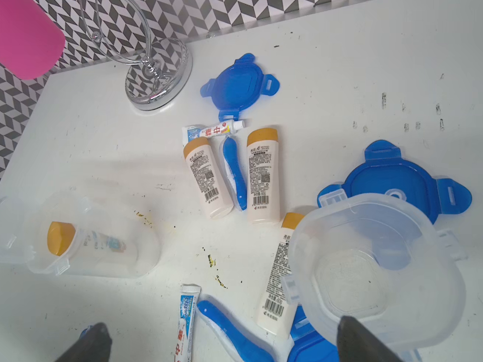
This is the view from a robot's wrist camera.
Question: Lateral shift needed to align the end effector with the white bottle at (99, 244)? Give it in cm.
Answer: 11.3 to the left

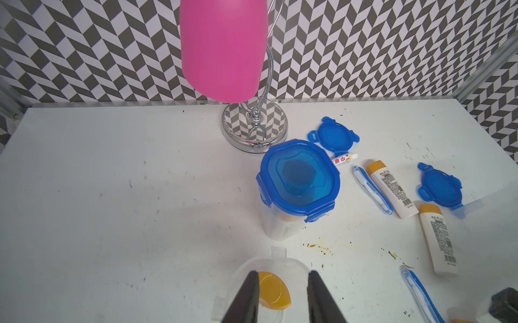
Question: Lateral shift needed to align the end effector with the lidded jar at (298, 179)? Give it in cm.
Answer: 2.5 to the right

